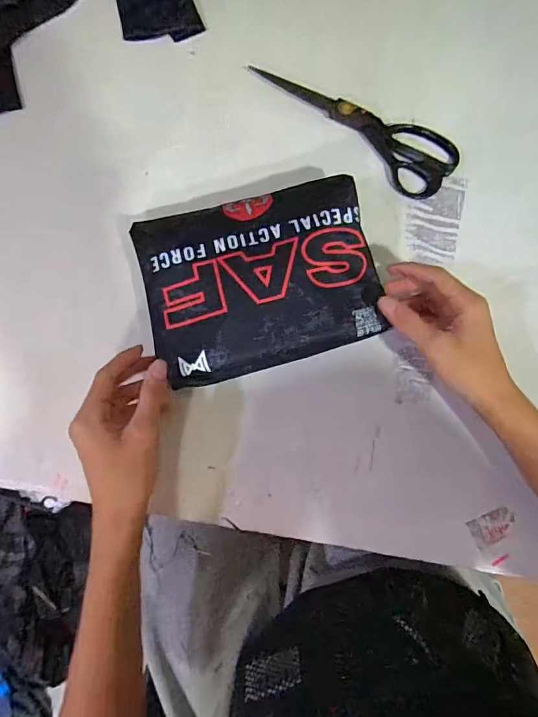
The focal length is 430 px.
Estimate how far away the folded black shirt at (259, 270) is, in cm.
38.9
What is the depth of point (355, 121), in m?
0.465
